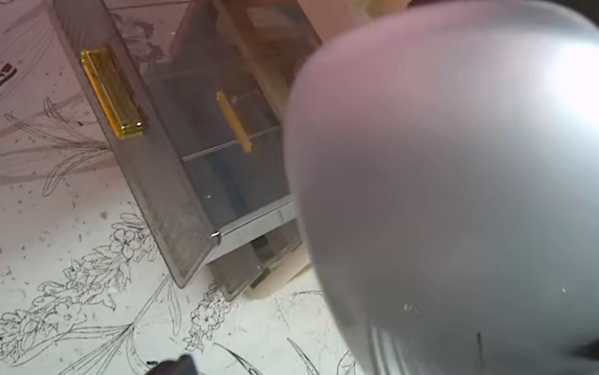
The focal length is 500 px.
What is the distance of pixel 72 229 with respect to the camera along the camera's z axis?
455 millimetres

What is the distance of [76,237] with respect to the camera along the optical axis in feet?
1.491

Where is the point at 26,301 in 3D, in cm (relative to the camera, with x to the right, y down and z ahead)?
(-17.5, 6.7, 42.4)

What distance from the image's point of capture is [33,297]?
0.426 meters

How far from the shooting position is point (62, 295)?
434 millimetres

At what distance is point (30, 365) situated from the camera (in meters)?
0.409

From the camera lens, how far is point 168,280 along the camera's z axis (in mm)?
466

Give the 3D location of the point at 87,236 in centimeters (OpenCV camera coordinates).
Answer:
(-15.3, 3.0, 45.7)

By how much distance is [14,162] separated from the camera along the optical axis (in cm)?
46.0

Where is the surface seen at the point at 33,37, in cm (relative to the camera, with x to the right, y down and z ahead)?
(-22.4, -13.0, 51.3)

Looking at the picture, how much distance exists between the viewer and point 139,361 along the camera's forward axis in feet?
1.423

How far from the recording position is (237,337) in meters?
0.467

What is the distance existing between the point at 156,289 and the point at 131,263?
0.027 meters
